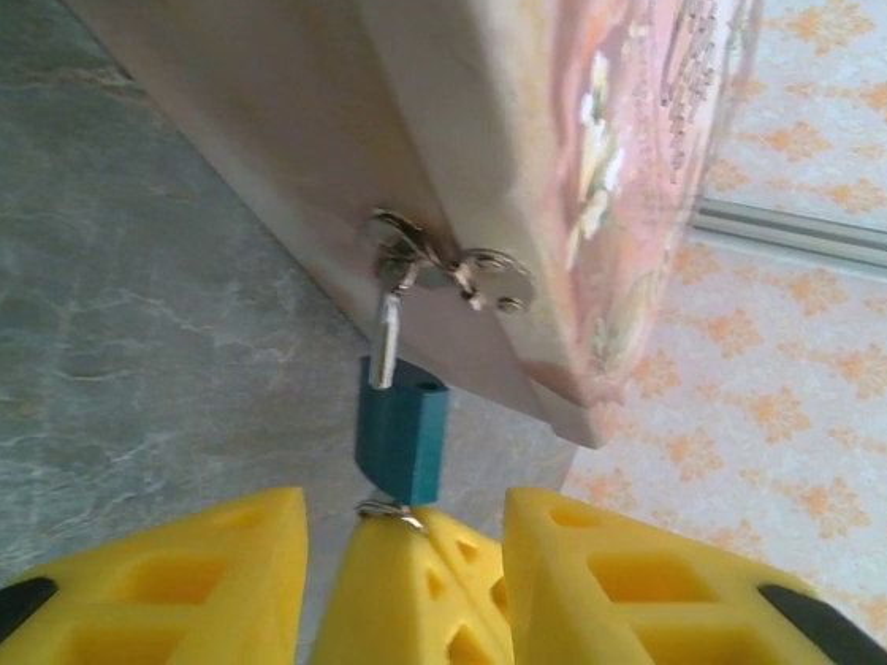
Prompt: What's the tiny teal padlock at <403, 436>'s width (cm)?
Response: Approx. 1.9 cm

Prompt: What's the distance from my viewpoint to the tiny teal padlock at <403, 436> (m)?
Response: Approx. 0.125 m

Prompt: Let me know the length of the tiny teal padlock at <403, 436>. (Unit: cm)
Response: Approx. 2.8 cm

